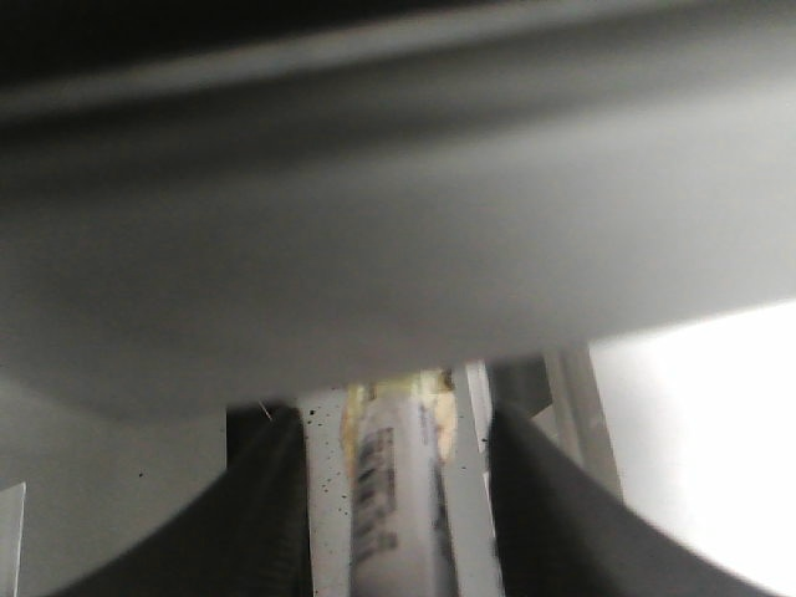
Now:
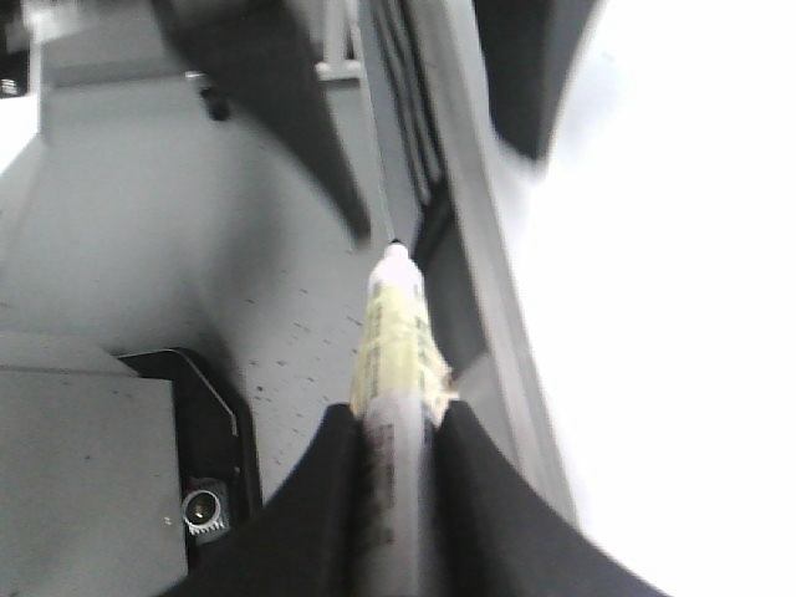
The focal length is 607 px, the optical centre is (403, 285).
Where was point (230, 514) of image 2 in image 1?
hidden
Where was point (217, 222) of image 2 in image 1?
hidden
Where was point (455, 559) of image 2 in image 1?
on the gripper
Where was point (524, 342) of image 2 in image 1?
[595, 401]
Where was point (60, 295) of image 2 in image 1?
hidden
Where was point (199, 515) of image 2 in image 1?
hidden
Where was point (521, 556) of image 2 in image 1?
on the gripper
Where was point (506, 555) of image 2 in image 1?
on the gripper
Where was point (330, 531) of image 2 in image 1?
on the gripper
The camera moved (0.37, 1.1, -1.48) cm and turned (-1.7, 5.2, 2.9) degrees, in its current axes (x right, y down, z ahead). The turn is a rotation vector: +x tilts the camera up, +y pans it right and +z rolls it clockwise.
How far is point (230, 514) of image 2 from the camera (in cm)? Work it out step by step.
Same point in image 1: hidden, so can't triangulate
Depth by eye ≈ 87.8 cm
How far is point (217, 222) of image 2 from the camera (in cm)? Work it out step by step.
Same point in image 1: hidden, so can't triangulate
Depth by eye ≈ 118.2 cm
